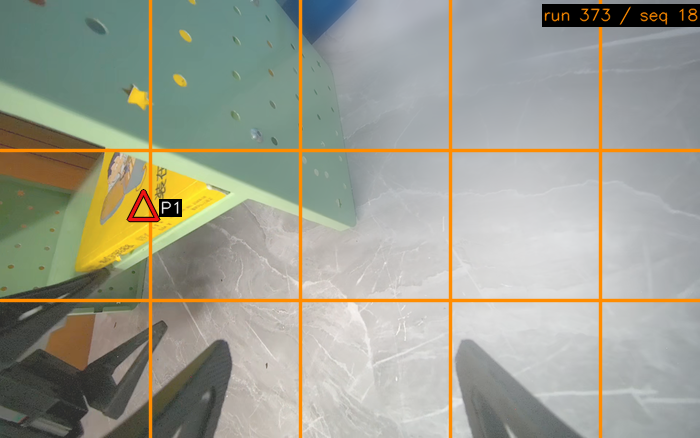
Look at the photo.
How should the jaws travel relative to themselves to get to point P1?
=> 5.5 inches to the left, 0.5 inches up and 3.9 inches forward to reach point P1.
